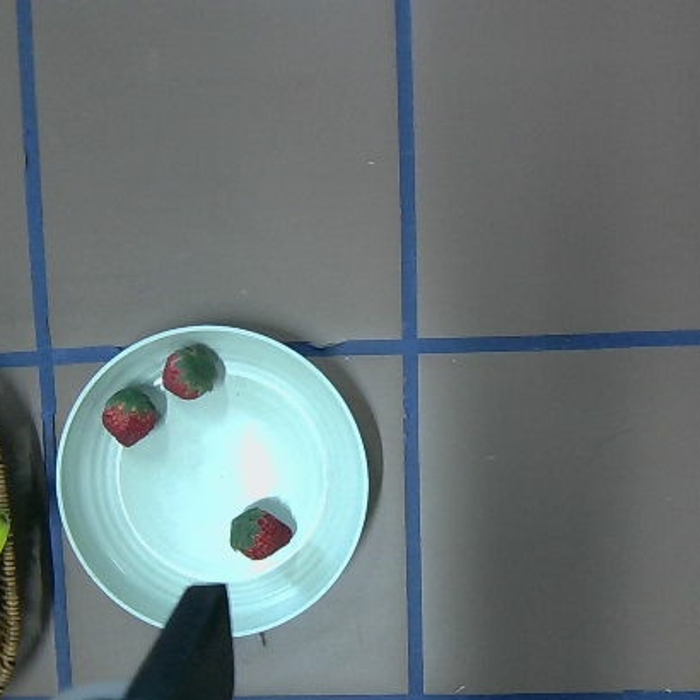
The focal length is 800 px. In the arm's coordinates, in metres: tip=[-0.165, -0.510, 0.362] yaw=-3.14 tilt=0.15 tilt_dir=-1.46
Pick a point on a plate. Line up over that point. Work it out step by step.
Plate: pixel (270, 439)
Spot straight below the gripper: (451, 433)
Offset right in the image: about -0.116 m
Offset up in the image: about -0.002 m
Image right, in the arm's axes = (cos(yaw), sin(yaw)) = (cos(-3.14), sin(-3.14)) = (-1.000, -0.002)
Image up, in the arm's axes = (-sin(yaw), cos(yaw)) = (0.002, -1.000)
Move = offset right * image right + offset up * image up = -0.116 * (-1.000, -0.002) + (-0.002) * (0.002, -1.000) = (0.116, 0.002) m
Goal = tip + move = (-0.165, -0.510) + (0.116, 0.002) = (-0.049, -0.508) m
Distance to move = sqrt(0.116^2 + 0.002^2) = 0.116 m
Already lined up (within 0.02 m)? 0.116 >= 0.02, so no
